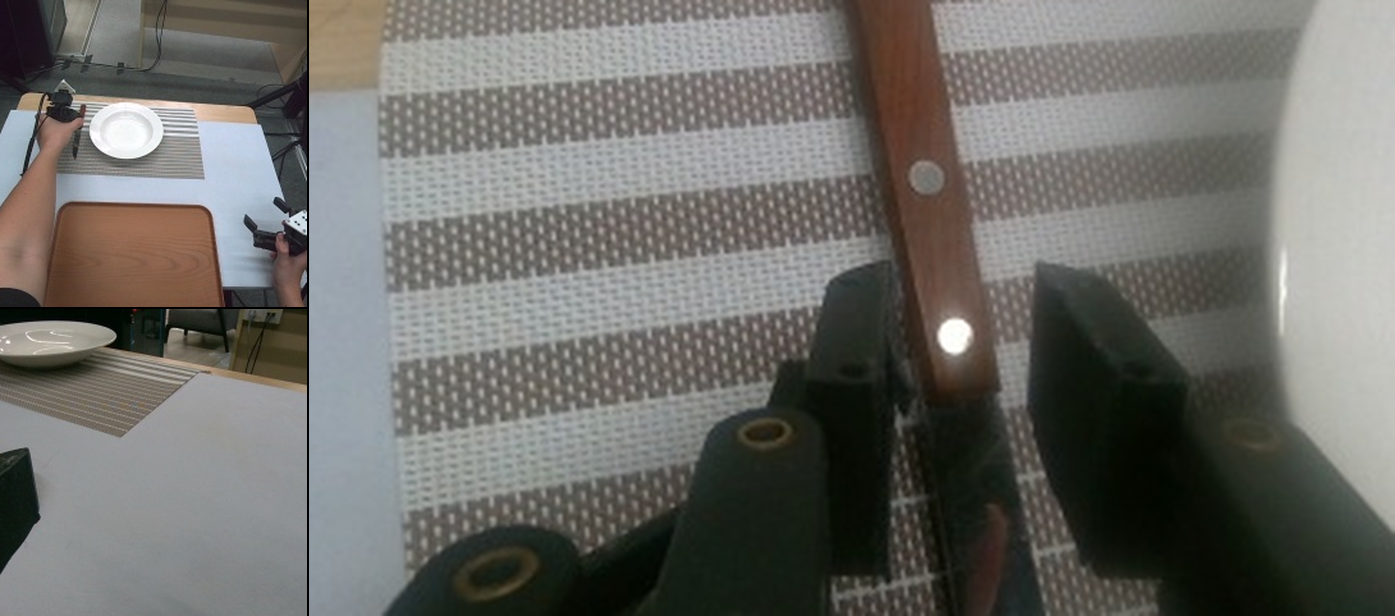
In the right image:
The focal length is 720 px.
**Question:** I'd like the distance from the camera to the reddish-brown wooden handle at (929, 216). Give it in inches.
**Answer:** 4.3 in

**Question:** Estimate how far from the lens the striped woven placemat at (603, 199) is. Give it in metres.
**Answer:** 0.125 m

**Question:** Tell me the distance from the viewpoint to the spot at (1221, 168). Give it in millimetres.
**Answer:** 136 mm

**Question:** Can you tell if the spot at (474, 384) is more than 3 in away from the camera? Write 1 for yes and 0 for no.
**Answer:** 1

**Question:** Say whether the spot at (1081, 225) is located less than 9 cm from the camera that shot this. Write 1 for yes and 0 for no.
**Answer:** 0

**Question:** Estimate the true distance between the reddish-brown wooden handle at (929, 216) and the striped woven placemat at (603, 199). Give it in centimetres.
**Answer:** 5.7 cm

